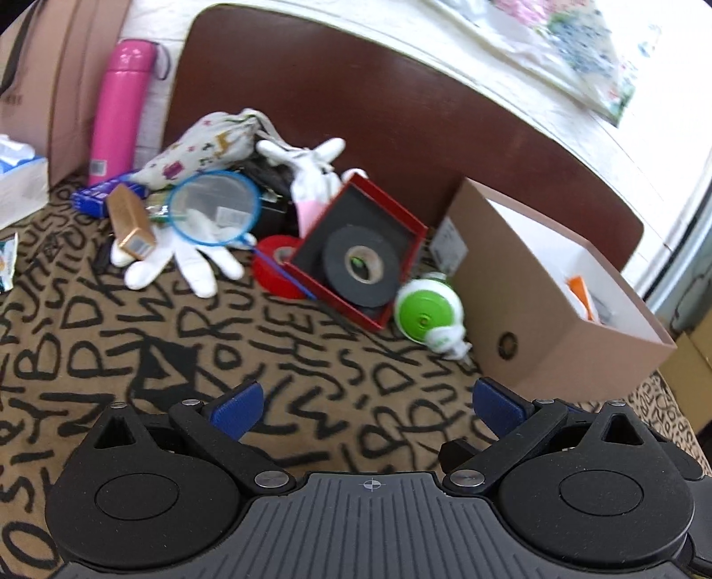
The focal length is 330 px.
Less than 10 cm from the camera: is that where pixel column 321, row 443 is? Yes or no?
No
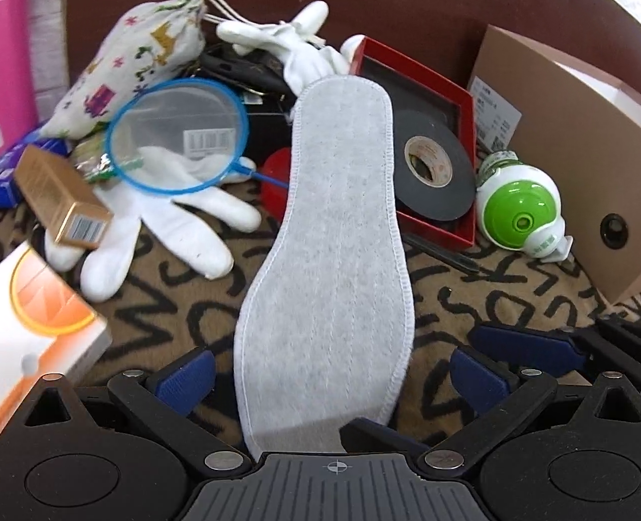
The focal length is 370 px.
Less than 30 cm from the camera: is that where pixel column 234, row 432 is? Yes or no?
Yes
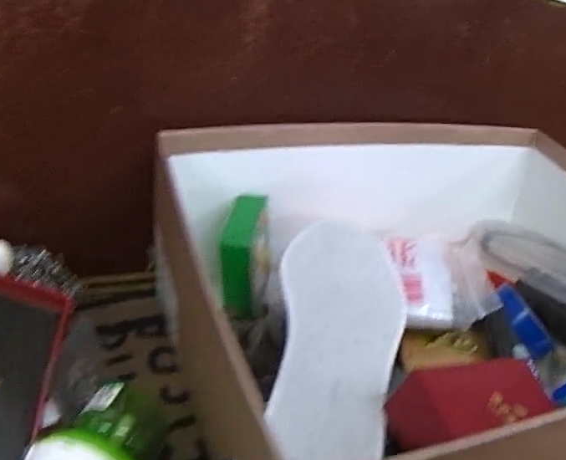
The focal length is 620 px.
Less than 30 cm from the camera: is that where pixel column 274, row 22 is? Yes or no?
No
